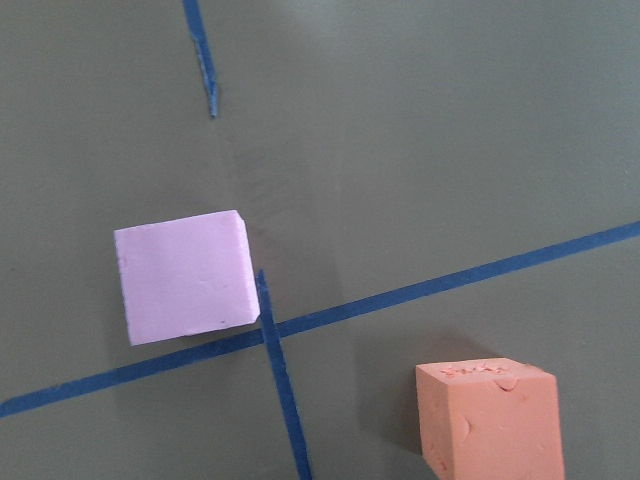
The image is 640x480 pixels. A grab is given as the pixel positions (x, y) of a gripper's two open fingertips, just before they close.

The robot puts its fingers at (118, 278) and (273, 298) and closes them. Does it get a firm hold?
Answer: Yes

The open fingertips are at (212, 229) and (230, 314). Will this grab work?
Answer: No

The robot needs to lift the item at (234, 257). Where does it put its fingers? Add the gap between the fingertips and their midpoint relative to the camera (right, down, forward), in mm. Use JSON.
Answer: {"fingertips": [[119, 289], [270, 262]], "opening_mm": 86, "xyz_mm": [-72, 20, 268]}

